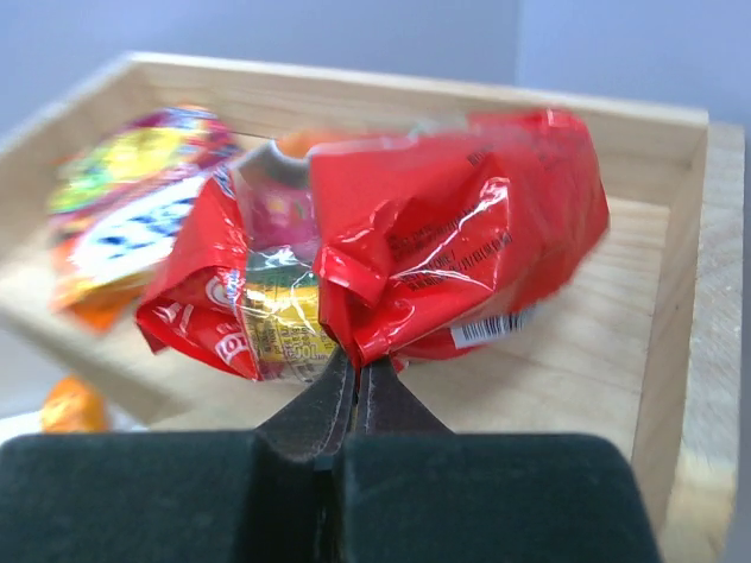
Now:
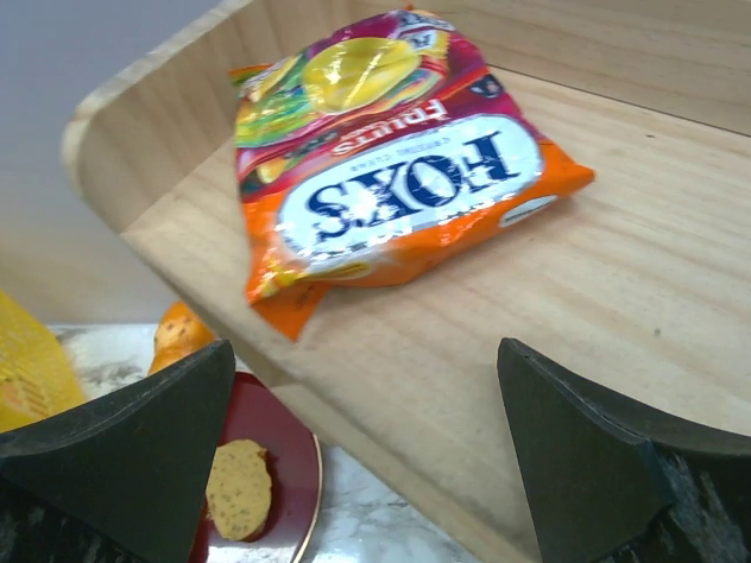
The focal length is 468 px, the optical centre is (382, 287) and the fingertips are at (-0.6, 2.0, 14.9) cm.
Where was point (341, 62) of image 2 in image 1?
[128, 146]
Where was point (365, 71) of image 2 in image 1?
[143, 151]
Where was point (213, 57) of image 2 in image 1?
[35, 154]
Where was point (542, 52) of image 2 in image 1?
[286, 125]
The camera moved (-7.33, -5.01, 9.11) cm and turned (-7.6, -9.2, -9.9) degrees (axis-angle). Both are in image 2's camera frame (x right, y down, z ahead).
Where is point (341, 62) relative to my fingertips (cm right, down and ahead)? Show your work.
Same point in image 1: (128, 146)
Lens distortion: small
With the camera's turn undone = (128, 146) rotated by (7.6, 9.2, 9.9) degrees = (239, 52)
Shift in x = 239 - 341 = -102 px
Pixels from centre = 239 - 382 = -143 px
Depth = (focal length * move right - pixels from centre * move ahead) / shift = (468 * (-7.33) - (-143) * 9.11) / (-102) = (-3430.44 - (-1302.73)) / (-102) = -2127.71 / (-102) = 20.9 cm
Right of the camera: about -1.8 cm
Down from the camera: about -10.2 cm
Offset = (right, down, depth) - fingertips = (-1.8, -10.2, 20.9) - (-0.6, 2.0, 14.9) = (-1.2, -12.2, 6.0) cm
If I closed now, would that point be between the fingertips? no
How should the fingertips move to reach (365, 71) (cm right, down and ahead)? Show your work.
Same point in image 1: (143, 151)
Lens distortion: small
With the camera's turn undone = (143, 151) rotated by (7.6, 9.2, 9.9) degrees = (252, 59)
Shift in x = 252 - 365 = -113 px
Pixels from centre = 252 - 382 = -130 px
Depth = (focal length * move right - pixels from centre * move ahead) / shift = (468 * (-7.33) - (-130) * 9.11) / (-113) = (-3430.44 - (-1184.3)) / (-113) = -2246.14 / (-113) = 19.9 cm
Right of the camera = (x - centre x) * depth / focal length = (365 - 382) * 19.9 / 468 = -0.7 cm
Down from the camera = (y - centre y) * depth / focal length = (71 - 287) * 19.9 / 468 = -9.2 cm
Offset = (right, down, depth) - fingertips = (-0.7, -9.2, 19.9) - (-0.6, 2.0, 14.9) = (-0.1, -11.2, 5.0) cm
If I closed now, would that point be between the fingertips? no
